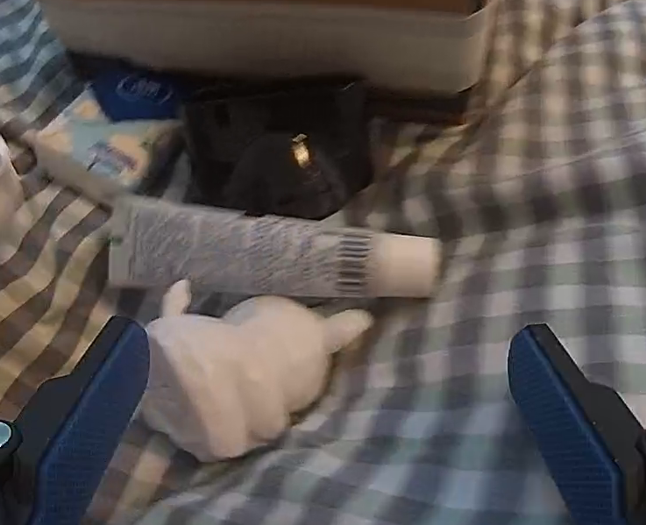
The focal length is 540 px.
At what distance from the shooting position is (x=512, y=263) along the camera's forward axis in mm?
166

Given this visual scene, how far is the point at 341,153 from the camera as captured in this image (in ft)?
0.665

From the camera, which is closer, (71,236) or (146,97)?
(71,236)

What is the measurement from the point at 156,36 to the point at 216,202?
81 millimetres

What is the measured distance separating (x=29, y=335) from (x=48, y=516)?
0.129 m

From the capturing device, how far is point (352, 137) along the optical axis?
0.203 metres

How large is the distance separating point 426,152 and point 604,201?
0.084m

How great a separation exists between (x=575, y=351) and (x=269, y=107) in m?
0.135

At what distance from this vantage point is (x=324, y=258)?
6.69 inches

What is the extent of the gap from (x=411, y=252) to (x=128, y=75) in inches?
6.40

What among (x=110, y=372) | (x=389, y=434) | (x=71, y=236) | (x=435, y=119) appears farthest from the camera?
(x=435, y=119)

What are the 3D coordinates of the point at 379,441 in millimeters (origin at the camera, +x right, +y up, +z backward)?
(15, -47, -136)

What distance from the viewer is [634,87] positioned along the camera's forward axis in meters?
0.204

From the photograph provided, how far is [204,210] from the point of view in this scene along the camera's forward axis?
0.176 metres

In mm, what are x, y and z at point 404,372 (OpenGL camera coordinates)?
(24, -33, -157)

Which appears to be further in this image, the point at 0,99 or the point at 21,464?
the point at 0,99

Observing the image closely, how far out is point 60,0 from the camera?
21.1 centimetres

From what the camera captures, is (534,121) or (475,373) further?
(534,121)

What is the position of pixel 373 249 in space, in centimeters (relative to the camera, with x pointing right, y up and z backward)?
(1.6, 0.4, -17.0)

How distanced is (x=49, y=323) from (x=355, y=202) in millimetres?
129

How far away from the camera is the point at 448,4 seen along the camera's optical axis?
0.170 m

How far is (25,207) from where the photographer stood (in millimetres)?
199

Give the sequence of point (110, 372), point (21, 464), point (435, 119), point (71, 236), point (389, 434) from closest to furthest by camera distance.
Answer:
1. point (21, 464)
2. point (110, 372)
3. point (389, 434)
4. point (71, 236)
5. point (435, 119)
